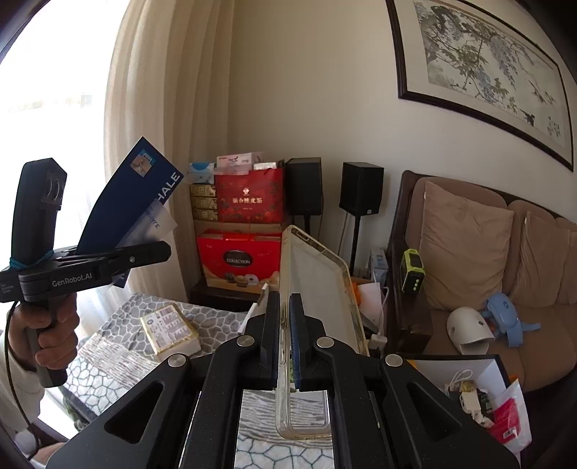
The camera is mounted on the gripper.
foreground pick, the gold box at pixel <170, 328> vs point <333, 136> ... The gold box at pixel <170, 328>.
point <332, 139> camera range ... 1.015 m.
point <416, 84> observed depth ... 0.768 m.
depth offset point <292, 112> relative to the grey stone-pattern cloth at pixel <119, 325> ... 0.575 m.
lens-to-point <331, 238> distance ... 1.170 m.
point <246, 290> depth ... 0.882 m.
